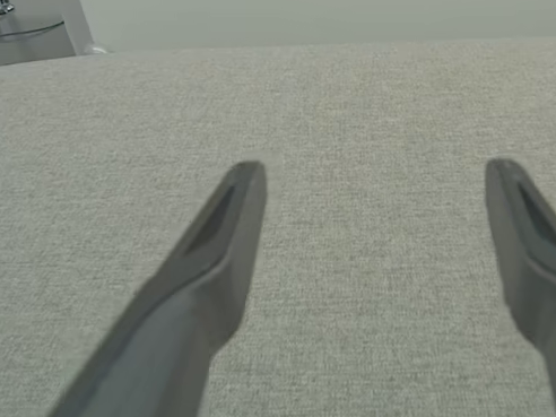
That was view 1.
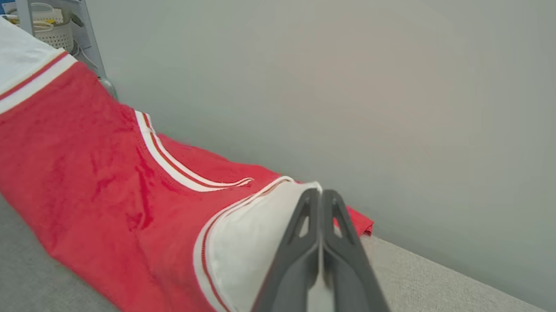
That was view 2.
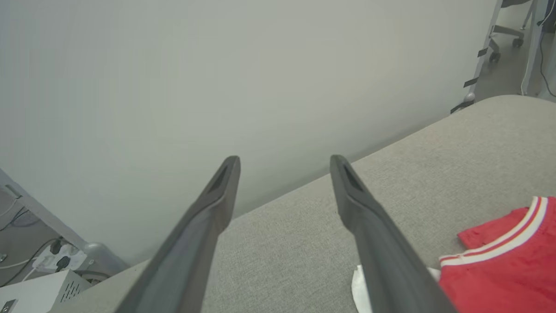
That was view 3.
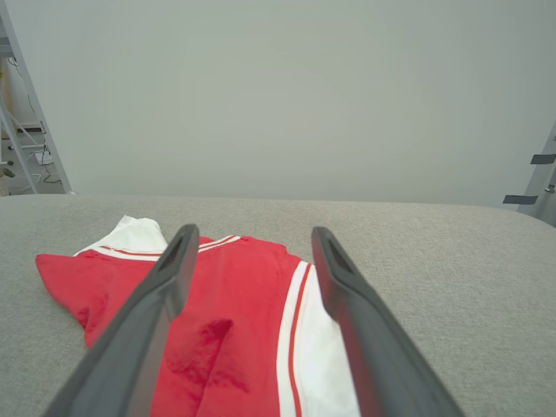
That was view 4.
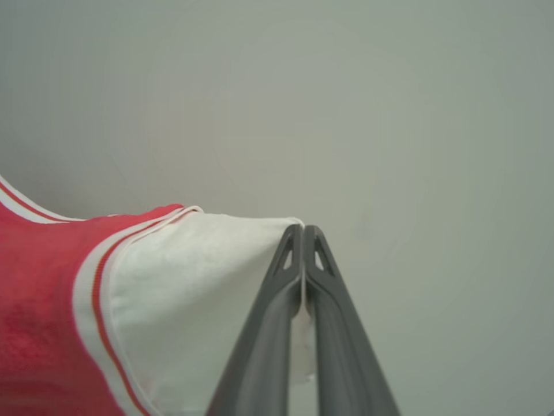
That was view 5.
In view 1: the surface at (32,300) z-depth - 0.239 m
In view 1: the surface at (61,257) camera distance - 0.253 m
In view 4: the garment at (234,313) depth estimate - 0.202 m
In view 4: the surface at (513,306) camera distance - 0.284 m
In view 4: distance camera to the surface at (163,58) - 0.593 m
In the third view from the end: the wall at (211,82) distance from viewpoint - 0.421 m
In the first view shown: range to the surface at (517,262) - 0.083 m
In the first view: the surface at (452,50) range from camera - 0.371 m
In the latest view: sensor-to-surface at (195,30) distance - 0.316 m
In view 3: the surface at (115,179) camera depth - 0.460 m
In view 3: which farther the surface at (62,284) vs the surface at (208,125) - The surface at (62,284)
